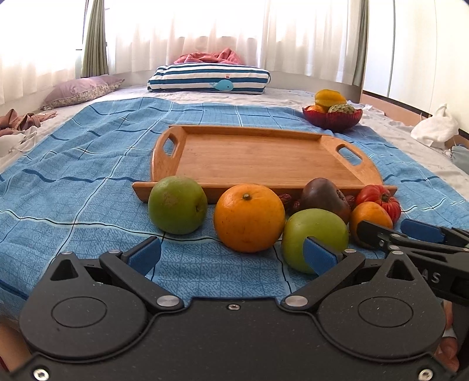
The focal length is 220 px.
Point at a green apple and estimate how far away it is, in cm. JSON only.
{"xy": [176, 200], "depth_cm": 19.1}
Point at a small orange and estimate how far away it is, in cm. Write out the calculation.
Position in the image: (249, 213)
Edges: (213, 218), (284, 218)
Span in pixels = 284 - 213 = 71 px
Physical span: about 6.3 cm
Distance = focal length * physical span / span in pixels = 220 * 6.3 / 71 = 19.5 cm
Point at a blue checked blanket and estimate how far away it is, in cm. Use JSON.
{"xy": [67, 195], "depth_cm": 23.8}
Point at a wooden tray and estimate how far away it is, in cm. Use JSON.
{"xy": [220, 158], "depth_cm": 35.8}
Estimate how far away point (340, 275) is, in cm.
7.2
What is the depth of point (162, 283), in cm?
15.3
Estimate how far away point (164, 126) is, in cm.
50.6
